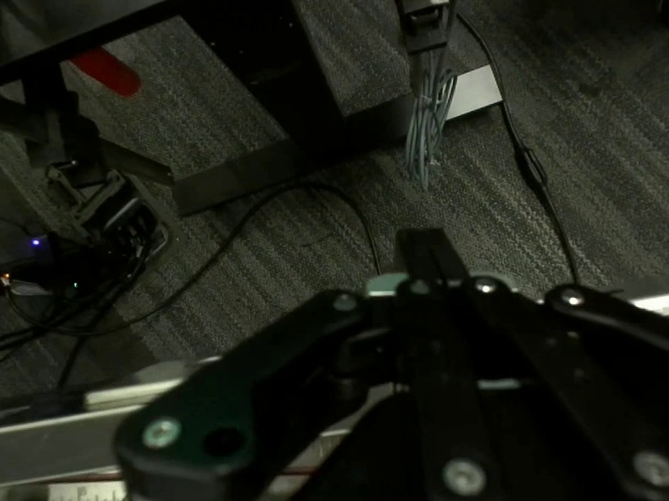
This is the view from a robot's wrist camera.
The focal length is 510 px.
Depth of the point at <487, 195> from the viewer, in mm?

I'd say 1026 millimeters.

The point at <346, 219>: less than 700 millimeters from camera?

No

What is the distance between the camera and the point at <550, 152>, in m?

Around 1.000 meters.

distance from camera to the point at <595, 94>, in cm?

98.9 centimeters or so.

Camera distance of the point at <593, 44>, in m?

Approximately 0.997 meters.

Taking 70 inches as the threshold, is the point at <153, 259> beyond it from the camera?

No

